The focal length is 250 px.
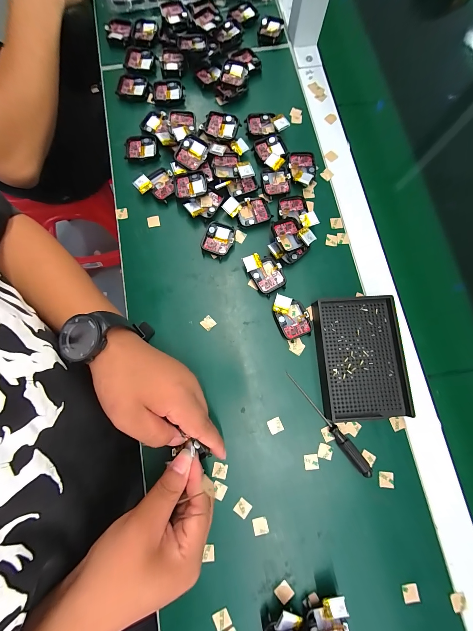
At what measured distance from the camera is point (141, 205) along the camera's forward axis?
335 mm

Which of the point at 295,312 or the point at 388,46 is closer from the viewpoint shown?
the point at 295,312

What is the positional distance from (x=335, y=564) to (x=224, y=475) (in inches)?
5.83

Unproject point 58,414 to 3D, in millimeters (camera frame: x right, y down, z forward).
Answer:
(-152, 85, 211)

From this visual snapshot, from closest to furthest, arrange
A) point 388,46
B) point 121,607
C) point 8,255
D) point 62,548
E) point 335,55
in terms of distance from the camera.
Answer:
point 121,607, point 62,548, point 8,255, point 335,55, point 388,46

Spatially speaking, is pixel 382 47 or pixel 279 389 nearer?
pixel 279 389

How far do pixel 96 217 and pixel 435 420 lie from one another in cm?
92.6

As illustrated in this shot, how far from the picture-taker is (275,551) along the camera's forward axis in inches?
10.07

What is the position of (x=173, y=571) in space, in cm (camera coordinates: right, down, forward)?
(-4.8, 19.2, 18.5)

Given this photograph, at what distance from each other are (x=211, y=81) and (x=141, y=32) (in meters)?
0.139

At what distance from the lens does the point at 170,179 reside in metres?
0.331

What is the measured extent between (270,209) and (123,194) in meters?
0.202

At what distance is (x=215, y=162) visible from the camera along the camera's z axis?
32.8cm

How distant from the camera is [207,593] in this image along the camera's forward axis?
24.9cm

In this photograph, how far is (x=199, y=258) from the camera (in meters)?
0.322

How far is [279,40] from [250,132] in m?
0.186

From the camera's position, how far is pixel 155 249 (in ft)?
1.057

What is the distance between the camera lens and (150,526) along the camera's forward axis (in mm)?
195

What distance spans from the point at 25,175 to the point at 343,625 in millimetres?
675

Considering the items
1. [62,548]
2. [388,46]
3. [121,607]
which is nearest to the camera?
[121,607]

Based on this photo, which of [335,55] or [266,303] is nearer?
[266,303]

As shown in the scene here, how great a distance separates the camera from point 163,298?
1.019 ft

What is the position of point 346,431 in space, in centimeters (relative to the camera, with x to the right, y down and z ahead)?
(12.4, 13.1, 27.9)
